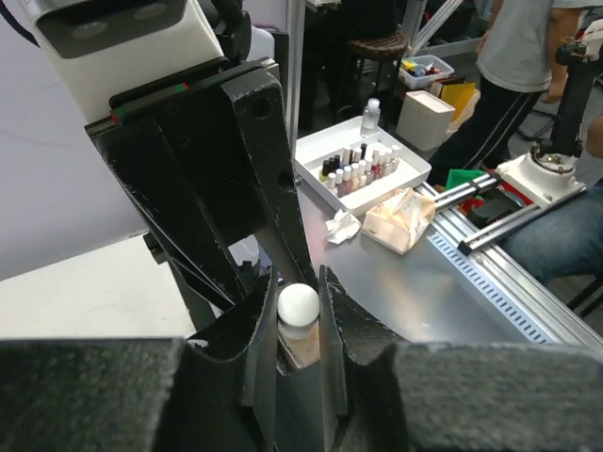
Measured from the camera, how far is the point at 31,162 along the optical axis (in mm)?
604

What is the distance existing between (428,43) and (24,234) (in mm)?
2920

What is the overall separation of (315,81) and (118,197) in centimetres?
165.4

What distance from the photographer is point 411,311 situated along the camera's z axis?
67.5cm

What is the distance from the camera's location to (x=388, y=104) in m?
2.470

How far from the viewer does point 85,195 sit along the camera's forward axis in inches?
27.23

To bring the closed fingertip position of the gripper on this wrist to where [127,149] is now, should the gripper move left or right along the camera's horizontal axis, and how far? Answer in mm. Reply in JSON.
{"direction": "left", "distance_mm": 60}

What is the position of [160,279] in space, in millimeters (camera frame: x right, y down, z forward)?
(-264, 87, 680)

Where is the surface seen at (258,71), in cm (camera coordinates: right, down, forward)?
(-1.8, -6.4, 14.8)

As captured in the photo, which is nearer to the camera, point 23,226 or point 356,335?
point 356,335

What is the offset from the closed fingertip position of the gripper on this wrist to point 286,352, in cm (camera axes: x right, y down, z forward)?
(-0.6, 3.7, 1.5)

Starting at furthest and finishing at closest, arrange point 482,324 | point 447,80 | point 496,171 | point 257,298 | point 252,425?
point 447,80
point 496,171
point 482,324
point 257,298
point 252,425

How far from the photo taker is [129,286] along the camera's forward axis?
2.179ft

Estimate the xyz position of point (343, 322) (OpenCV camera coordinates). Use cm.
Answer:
(1.0, 2.2, 9.0)

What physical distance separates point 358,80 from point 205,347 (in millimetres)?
2391

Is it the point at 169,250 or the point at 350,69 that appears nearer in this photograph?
the point at 169,250

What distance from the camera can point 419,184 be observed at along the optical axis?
34.98 inches

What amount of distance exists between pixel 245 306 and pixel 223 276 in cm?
6.1

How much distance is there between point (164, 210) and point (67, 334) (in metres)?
0.589

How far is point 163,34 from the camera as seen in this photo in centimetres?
13.1

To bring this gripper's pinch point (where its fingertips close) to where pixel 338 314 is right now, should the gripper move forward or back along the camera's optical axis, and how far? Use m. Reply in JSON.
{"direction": "back", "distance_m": 0.055}

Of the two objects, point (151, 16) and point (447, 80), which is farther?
point (447, 80)

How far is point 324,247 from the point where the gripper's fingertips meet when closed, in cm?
61.0

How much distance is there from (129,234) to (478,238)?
75.2 centimetres

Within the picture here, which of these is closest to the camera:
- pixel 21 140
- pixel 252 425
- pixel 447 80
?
pixel 252 425

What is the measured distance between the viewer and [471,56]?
3.084 meters

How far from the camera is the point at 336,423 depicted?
0.064m
